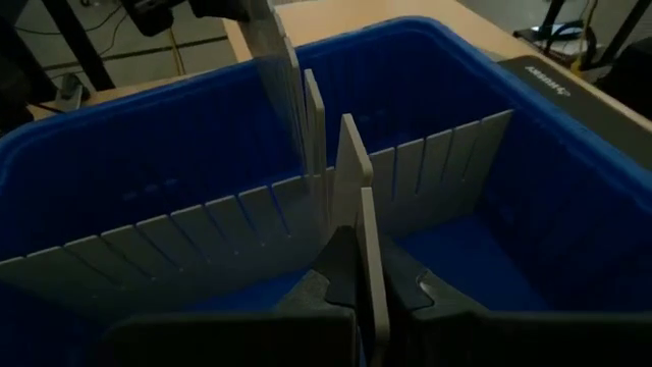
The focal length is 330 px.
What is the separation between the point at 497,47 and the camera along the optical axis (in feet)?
2.872

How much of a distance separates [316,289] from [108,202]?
1.674 ft

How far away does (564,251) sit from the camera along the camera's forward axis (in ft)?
1.028

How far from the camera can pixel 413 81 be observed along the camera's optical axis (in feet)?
1.578

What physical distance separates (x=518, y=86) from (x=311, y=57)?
260 millimetres

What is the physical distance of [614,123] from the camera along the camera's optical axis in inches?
24.20

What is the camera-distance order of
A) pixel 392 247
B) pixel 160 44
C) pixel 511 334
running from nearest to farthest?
pixel 511 334 < pixel 392 247 < pixel 160 44

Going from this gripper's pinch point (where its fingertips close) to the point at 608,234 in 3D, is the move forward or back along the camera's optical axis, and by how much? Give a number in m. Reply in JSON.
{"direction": "forward", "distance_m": 0.162}

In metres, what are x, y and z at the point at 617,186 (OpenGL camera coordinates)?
(0.228, 0.000, -0.257)

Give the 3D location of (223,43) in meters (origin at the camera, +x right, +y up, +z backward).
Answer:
(-0.831, 1.143, -2.647)

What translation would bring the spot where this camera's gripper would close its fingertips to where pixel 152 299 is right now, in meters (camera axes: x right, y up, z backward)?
(-0.204, -0.107, -0.255)

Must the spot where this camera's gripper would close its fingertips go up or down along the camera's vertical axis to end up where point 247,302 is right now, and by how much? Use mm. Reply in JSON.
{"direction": "down", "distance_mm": 118}

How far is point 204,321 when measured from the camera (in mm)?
35

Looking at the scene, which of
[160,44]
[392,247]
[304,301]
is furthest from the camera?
[160,44]

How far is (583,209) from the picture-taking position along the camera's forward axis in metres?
0.287

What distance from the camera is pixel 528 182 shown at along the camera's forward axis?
335 mm

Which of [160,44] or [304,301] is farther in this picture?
[160,44]

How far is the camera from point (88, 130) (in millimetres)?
410

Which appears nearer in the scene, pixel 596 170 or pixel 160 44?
pixel 596 170

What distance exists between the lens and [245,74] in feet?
1.471

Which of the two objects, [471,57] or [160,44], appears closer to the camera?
[471,57]

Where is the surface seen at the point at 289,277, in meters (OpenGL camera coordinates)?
(-0.045, -0.111, -0.401)

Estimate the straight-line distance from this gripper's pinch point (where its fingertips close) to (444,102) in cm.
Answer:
38.2

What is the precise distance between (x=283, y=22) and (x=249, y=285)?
2.833ft

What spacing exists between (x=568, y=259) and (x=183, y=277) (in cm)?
38.7

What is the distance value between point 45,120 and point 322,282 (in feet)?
1.578

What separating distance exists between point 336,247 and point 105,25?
3.697 meters
